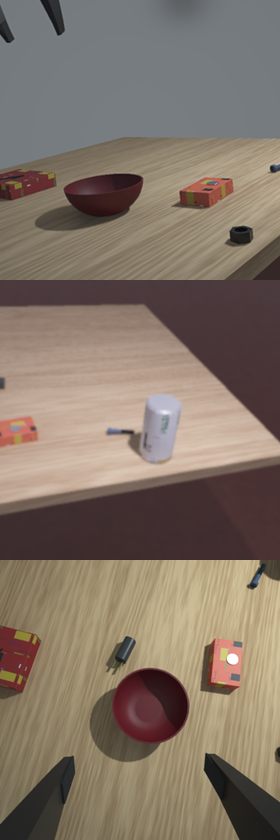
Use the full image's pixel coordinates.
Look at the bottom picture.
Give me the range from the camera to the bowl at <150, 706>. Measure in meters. 0.462 m.
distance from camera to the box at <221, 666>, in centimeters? 46.2 cm.
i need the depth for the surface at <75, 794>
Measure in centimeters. 42.9 cm.
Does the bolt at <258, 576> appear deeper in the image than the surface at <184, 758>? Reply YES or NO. YES.
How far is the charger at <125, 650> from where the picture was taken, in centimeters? 45.9 cm.
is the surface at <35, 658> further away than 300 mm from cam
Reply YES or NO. YES.
